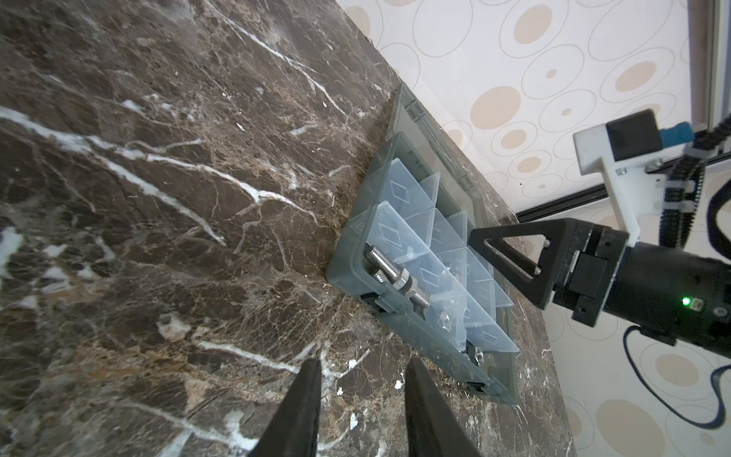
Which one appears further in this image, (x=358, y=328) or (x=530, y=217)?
(x=530, y=217)

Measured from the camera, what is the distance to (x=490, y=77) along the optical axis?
536 mm

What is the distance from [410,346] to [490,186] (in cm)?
58.2

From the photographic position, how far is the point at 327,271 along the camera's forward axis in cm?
22.6

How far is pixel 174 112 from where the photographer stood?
18.4 centimetres

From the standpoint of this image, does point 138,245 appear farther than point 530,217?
No

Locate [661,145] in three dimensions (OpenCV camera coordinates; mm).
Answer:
(209, -54, 179)

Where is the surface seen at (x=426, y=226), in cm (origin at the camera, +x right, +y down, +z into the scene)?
(7.1, -0.2, 28.8)

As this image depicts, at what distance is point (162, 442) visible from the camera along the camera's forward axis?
13.1 cm

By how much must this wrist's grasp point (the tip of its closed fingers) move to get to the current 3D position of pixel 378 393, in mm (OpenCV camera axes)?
(15, 92, 142)

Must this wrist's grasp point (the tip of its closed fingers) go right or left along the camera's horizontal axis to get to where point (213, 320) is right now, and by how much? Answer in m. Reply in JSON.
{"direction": "left", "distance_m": 0.094}

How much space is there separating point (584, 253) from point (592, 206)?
0.79 metres

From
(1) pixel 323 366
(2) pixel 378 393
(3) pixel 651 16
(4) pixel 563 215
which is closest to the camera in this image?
(1) pixel 323 366

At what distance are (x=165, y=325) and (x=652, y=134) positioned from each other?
33.9cm

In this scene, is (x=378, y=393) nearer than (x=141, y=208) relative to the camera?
No

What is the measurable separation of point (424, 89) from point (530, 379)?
23.47 inches

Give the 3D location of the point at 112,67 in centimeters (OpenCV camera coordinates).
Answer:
(-16.2, -9.7, 16.5)

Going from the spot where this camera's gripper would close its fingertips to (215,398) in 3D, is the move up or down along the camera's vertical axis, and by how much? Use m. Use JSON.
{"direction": "down", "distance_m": 0.044}

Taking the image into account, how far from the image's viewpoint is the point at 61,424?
0.366 feet

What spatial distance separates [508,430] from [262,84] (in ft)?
1.76

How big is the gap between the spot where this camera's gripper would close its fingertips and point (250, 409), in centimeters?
11.3

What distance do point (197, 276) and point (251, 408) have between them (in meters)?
0.09

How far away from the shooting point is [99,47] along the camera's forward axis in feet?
0.54

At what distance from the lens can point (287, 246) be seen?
0.705ft

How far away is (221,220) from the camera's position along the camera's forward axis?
184 mm

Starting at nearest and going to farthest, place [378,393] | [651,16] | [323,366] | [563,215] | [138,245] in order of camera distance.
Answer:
[138,245], [323,366], [378,393], [651,16], [563,215]

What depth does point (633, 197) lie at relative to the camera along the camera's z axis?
0.19m
